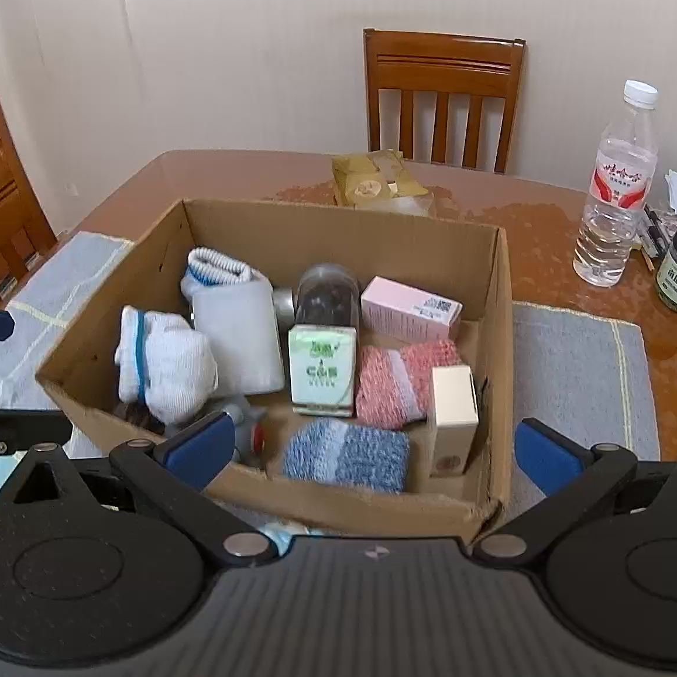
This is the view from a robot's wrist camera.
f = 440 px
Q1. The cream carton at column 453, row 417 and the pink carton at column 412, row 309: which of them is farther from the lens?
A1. The pink carton

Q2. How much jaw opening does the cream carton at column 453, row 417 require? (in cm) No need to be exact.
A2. 3 cm

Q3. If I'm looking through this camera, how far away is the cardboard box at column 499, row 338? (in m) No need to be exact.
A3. 0.25 m

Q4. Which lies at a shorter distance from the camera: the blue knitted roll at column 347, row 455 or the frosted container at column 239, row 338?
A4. The blue knitted roll

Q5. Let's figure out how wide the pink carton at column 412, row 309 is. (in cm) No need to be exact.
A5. 5 cm

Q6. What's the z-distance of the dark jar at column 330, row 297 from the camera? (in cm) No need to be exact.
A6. 35 cm

